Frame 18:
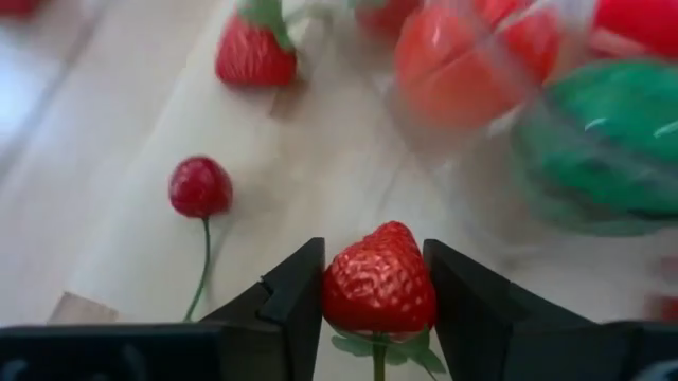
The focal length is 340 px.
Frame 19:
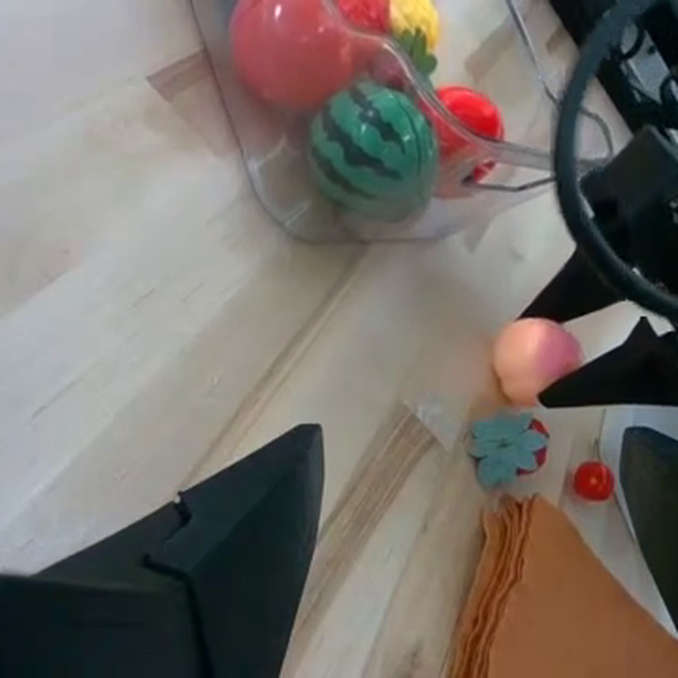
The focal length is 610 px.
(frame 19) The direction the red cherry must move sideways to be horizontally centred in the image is left.
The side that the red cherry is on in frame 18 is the left.
